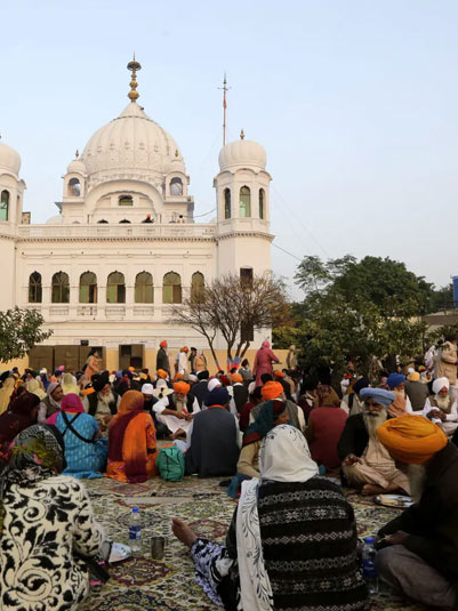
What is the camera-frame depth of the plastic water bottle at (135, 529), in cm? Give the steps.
Edge pixels: (136, 506), (135, 553)
Real size across the line of sight ≈ 35.9 cm
Size in the image = √((136 − 135)² + (553 − 506)²) = 47 px
Focal length ≈ 580 px
Depth = focal length × real size ÷ size in the image = 580 × 35.9 ÷ 47 = 443.0 cm
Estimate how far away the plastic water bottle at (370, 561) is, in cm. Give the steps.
Edge pixels: (366, 536), (372, 594)
Real size across the line of sight ≈ 35.0 cm
Size in the image = √((372 − 366)² + (594 − 536)²) = 58 px
Depth = focal length × real size ÷ size in the image = 580 × 35.0 ÷ 58 = 350.0 cm
